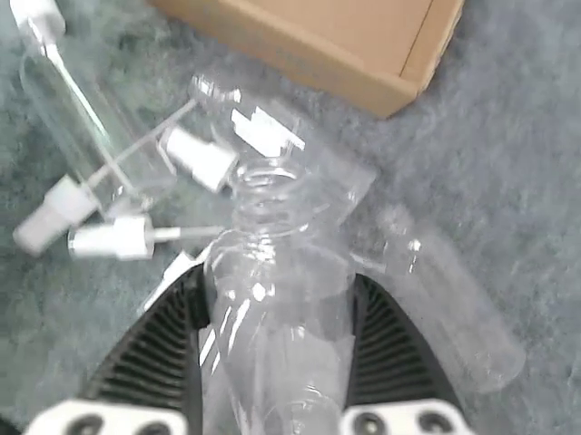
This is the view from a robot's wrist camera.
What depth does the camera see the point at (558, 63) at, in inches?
10.6 inches.
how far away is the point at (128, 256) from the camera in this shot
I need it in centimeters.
22.8 centimeters.
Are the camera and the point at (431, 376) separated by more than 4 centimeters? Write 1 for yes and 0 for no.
1
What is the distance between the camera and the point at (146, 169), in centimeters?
24.3 centimeters.
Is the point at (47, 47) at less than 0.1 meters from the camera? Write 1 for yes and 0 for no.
0
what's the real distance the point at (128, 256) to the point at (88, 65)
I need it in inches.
4.6 inches.
